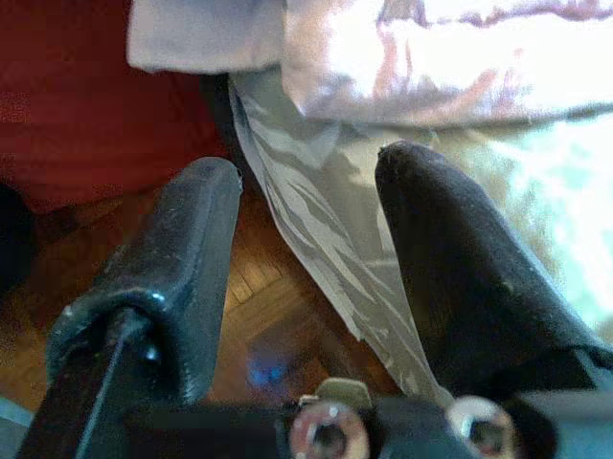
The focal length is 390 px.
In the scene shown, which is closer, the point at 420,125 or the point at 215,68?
the point at 420,125

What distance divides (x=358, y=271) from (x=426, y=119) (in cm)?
13.6

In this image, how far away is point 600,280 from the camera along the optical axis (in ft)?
0.578

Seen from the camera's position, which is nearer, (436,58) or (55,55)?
(436,58)

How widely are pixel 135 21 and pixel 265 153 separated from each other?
125mm

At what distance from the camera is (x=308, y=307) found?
0.570m

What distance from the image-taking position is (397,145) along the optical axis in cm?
9.4

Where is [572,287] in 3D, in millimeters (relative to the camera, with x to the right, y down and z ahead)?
(129, 29, 180)

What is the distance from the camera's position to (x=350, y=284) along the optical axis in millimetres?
331

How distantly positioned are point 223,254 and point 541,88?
180 mm

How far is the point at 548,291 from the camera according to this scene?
57 millimetres

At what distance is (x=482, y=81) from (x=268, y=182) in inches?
8.49

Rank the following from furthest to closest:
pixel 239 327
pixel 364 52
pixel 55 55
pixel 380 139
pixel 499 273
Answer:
1. pixel 239 327
2. pixel 55 55
3. pixel 380 139
4. pixel 364 52
5. pixel 499 273

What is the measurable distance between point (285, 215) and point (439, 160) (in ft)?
0.912

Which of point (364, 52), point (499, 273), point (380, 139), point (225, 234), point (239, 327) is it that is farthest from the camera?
point (239, 327)

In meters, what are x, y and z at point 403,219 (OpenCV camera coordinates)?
(0.023, -0.002, 0.085)

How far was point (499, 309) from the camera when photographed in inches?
2.26

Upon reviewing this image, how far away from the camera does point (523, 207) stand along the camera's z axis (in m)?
0.186

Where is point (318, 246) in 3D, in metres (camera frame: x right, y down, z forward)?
(0.014, 0.017, 0.343)

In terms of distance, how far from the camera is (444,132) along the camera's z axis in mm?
198

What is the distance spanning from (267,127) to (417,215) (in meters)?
0.221

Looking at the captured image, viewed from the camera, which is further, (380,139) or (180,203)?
(380,139)

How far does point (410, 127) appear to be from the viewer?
0.205 metres
